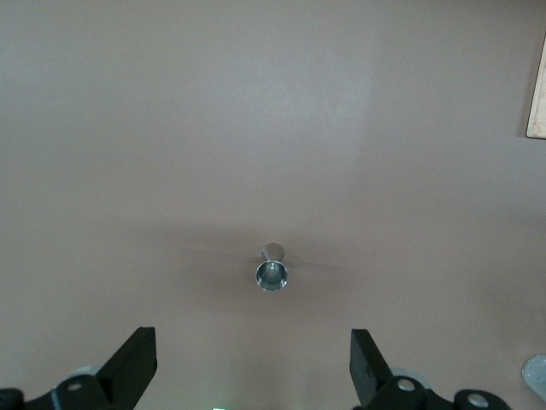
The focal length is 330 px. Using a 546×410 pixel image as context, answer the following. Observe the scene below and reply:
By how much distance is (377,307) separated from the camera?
62.6cm

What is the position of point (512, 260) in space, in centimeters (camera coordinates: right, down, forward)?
(44.1, 9.6, 61.2)

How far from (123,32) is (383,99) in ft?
1.463

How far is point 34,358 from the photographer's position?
0.636 meters

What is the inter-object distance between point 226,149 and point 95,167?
0.760ft

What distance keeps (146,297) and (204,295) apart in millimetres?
109

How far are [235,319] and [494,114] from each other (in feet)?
1.938

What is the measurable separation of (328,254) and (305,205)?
10.0 centimetres

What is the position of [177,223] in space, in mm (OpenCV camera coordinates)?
(-178, 27, 593)

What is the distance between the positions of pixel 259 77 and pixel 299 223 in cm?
26.0

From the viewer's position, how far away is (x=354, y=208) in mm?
593

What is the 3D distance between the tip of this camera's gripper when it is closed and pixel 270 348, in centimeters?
51.7

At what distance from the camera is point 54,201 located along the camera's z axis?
584mm

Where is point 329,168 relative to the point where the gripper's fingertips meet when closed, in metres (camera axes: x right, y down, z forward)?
(0.104, -0.132, 0.415)

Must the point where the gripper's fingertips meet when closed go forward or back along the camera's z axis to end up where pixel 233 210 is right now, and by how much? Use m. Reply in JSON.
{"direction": "forward", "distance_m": 0.426}

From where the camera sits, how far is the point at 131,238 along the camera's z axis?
0.598 m

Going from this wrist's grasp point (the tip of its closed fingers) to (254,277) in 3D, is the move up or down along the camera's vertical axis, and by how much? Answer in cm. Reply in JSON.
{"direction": "down", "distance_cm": 6.5}

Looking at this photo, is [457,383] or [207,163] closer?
[207,163]

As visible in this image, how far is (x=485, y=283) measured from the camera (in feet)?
2.032

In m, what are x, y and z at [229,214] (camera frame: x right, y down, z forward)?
(-0.084, 0.011, 0.592)

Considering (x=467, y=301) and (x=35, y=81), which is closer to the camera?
(x=35, y=81)

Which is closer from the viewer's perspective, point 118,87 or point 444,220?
point 118,87

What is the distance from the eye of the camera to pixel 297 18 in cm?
53.5

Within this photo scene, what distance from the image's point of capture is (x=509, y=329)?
2.087 ft

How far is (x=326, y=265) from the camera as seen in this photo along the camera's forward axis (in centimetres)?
61.1
